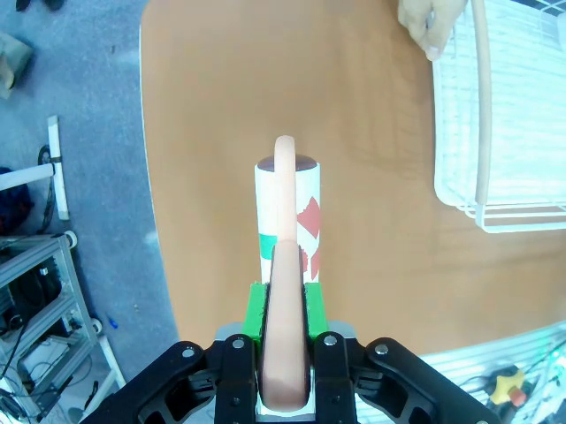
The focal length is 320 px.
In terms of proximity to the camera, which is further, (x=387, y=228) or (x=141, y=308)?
(x=141, y=308)

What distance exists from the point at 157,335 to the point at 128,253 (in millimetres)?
451

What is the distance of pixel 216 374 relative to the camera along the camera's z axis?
3.86 inches

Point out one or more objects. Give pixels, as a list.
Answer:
- roll [308,188]

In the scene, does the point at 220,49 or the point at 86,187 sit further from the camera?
the point at 86,187

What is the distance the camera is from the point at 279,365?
0.105 metres

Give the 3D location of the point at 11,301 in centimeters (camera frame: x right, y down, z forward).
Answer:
(-119.5, 37.3, 101.2)

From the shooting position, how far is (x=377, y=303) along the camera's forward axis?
464 millimetres

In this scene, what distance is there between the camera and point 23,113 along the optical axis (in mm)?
1231

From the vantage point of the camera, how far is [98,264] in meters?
1.403

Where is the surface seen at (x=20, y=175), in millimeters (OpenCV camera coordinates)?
(-1145, -183, 1064)

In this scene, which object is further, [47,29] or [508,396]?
[47,29]

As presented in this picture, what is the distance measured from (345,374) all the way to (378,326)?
1.398 feet

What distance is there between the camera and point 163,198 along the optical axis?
437 mm

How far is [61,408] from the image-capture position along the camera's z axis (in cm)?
141.5

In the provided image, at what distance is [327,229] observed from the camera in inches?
17.27

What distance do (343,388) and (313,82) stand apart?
0.381 meters

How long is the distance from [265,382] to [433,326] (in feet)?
1.536
